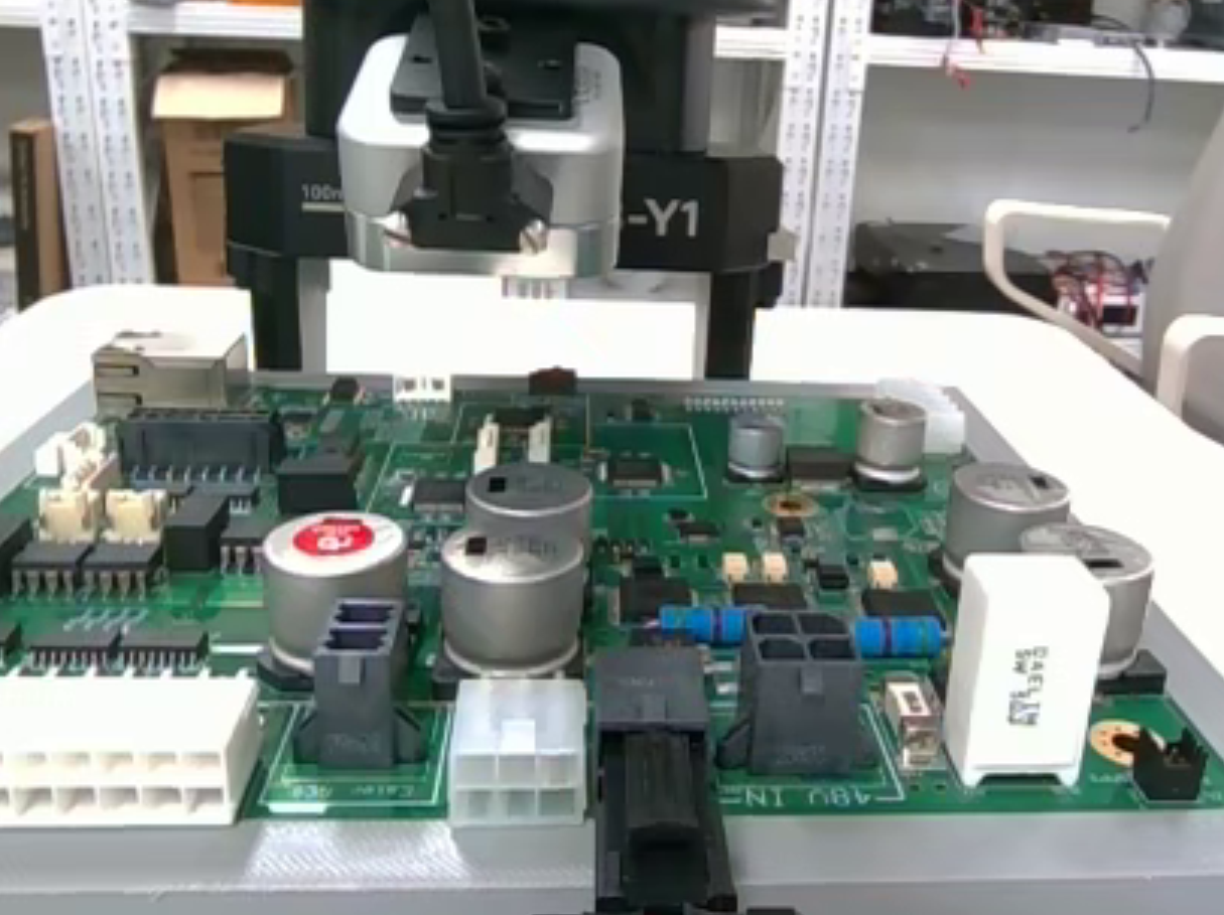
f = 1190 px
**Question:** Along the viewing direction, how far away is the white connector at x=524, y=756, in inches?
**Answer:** approximately 5.3 in

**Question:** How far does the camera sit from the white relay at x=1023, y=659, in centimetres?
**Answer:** approximately 14.5 cm

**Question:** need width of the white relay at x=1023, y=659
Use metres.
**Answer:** approximately 0.018 m

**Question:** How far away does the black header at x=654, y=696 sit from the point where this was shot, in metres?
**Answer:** approximately 0.141 m

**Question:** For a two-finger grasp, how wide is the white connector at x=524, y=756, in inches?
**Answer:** approximately 0.6 in

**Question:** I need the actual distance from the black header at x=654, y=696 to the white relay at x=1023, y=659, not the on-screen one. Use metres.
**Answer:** approximately 0.045 m

